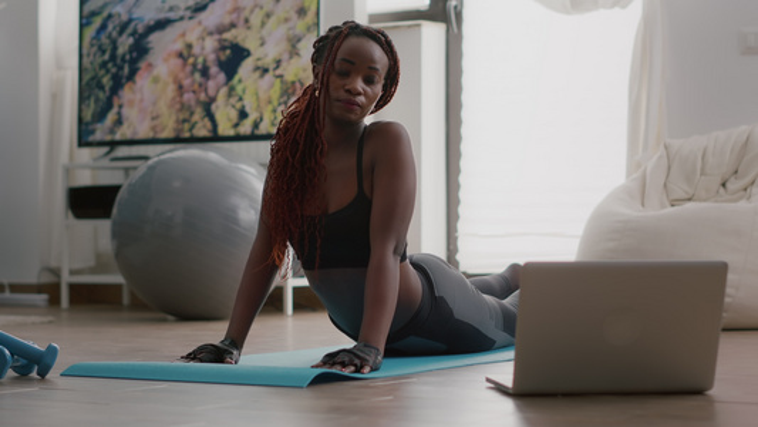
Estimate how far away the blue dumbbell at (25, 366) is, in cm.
238.1
